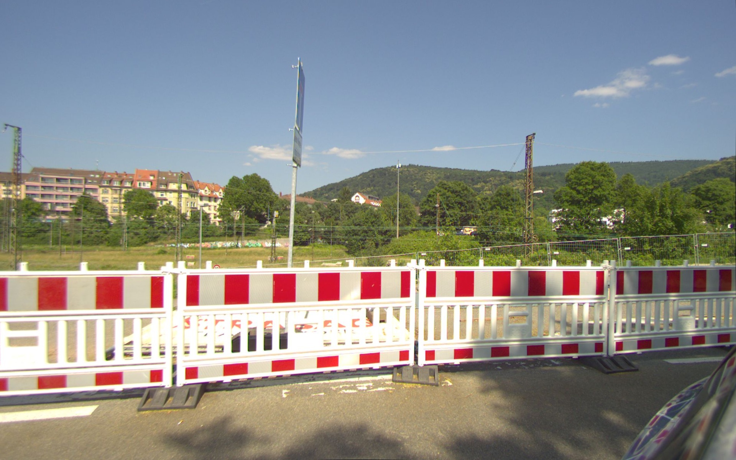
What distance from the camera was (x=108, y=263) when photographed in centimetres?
6447

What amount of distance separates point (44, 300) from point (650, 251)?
140 feet

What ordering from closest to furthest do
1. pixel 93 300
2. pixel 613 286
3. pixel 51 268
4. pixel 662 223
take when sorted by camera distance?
pixel 613 286 < pixel 662 223 < pixel 93 300 < pixel 51 268

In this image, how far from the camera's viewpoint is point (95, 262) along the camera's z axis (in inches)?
2532

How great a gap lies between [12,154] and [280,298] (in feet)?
109

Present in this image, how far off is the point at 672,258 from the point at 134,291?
35468 mm

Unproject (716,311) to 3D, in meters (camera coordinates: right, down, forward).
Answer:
(6.22, 1.45, 6.70)

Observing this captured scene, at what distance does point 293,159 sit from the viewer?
402 cm

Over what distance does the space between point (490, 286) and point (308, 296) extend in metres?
9.92

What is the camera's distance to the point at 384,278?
25.2m

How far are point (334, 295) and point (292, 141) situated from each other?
694 inches

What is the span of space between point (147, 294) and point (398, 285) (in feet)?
58.0

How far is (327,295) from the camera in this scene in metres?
21.2

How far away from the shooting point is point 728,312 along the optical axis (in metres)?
6.55

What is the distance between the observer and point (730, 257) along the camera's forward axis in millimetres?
22564

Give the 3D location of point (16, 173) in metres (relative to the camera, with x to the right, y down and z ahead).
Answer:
(-32.50, -4.74, 35.71)

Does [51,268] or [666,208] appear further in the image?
[51,268]

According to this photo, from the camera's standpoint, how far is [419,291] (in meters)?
19.7

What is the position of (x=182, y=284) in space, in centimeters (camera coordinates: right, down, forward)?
(-1305, 407, 2754)

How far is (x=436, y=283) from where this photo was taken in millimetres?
22743

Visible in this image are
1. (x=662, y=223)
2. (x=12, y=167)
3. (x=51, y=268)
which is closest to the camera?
(x=662, y=223)

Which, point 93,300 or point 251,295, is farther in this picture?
point 93,300

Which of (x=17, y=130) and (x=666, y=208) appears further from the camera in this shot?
(x=17, y=130)
